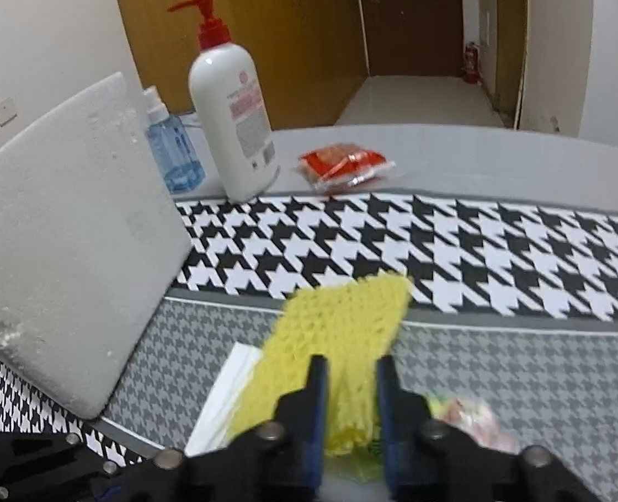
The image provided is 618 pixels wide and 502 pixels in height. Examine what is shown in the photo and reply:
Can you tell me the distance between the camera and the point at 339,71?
2.409 m

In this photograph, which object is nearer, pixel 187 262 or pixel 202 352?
pixel 202 352

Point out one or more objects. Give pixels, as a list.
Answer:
- net (345, 322)

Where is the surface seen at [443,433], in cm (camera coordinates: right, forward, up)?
(3.3, 7.0, -4.5)

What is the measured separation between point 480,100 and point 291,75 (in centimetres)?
180.8

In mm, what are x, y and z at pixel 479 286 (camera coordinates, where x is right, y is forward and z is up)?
(105, 190, -21)

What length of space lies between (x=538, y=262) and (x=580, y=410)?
108 mm

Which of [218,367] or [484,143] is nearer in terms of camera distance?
[218,367]

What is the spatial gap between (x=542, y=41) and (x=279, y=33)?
1.265m

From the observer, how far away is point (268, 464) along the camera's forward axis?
0.223 feet

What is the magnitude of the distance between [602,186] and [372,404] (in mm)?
321

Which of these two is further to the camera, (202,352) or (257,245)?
(257,245)

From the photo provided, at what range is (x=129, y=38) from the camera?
1.206 metres

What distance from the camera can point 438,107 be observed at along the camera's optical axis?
240.5 centimetres

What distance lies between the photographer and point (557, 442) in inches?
4.27

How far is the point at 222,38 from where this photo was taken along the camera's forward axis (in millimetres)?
238

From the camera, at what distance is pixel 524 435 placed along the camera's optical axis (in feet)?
0.386

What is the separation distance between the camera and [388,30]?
2933mm
